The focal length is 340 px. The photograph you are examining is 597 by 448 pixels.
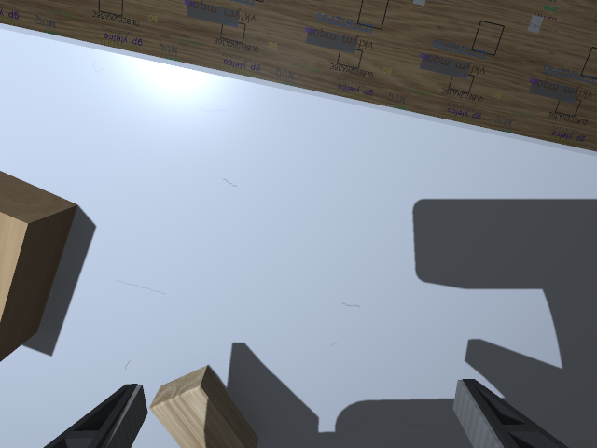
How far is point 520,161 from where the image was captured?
0.454 feet

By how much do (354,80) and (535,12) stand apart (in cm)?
49.2

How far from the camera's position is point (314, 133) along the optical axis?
135mm

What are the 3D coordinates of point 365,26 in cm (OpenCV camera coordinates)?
(17.5, -51.6, 88.5)

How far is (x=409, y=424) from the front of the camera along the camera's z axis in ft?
0.581

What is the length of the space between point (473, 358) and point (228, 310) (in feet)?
0.399

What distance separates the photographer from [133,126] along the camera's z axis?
133 mm

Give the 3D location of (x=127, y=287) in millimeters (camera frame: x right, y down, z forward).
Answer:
(-78, 29, 153)

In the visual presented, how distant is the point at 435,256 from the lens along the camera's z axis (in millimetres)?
150

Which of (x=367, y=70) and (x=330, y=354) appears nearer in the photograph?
(x=330, y=354)

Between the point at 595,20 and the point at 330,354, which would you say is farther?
the point at 595,20

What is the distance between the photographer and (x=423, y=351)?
0.164m

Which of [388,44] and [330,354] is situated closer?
[330,354]

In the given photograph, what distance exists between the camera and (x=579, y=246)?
149 millimetres

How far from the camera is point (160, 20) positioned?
87.6cm

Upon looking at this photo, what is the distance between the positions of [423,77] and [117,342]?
3.225 ft

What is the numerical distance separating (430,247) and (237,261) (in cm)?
8.5

